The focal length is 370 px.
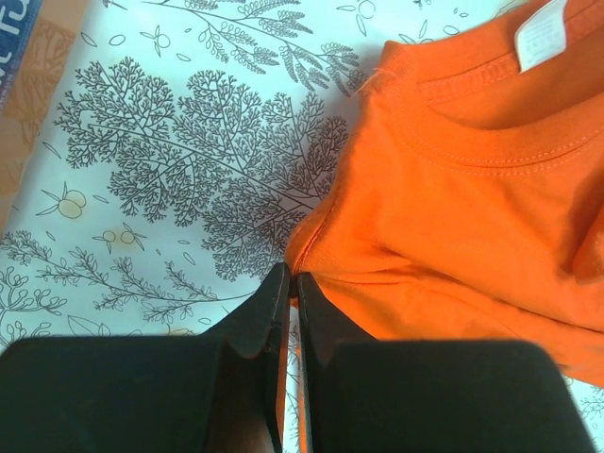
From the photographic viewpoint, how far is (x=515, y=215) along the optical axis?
0.20 meters

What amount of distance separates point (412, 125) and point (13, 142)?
0.622 ft

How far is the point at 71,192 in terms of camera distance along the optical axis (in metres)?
0.18

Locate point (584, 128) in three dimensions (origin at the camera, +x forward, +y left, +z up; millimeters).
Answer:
(183, -146, 51)

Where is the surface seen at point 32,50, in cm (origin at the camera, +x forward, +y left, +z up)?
(16.0, 11.5, 7.9)

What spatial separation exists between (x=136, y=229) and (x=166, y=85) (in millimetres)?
73

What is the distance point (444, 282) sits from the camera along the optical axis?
0.672 feet

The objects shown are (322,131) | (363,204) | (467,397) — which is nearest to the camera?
(467,397)

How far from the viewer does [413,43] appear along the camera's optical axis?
0.18 meters

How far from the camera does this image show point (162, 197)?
7.39 inches

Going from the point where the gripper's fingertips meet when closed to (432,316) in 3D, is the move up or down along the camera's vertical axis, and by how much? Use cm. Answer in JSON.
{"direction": "down", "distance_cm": 3.1}

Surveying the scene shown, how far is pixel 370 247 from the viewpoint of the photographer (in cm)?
18.1

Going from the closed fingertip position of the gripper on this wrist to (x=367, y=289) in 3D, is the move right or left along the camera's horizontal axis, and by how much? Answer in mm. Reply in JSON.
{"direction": "right", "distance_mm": 38}

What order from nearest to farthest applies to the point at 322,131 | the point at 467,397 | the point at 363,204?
the point at 467,397, the point at 363,204, the point at 322,131

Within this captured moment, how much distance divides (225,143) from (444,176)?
0.11 metres

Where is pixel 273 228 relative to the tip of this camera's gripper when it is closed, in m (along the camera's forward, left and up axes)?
(0.052, 0.010, 0.019)

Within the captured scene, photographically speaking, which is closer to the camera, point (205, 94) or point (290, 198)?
point (205, 94)

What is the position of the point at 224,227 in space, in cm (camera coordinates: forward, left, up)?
(19.7, 3.7, 0.1)

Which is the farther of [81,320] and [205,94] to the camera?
[81,320]

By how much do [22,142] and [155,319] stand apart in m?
0.11

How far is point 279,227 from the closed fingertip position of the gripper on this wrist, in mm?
56

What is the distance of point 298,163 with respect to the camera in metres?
0.19

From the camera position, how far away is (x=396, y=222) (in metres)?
0.18

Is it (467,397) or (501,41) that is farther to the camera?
(501,41)

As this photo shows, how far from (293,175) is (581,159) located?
0.15 m

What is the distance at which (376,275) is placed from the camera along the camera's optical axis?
0.614 feet

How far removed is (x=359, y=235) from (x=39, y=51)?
16.5 centimetres
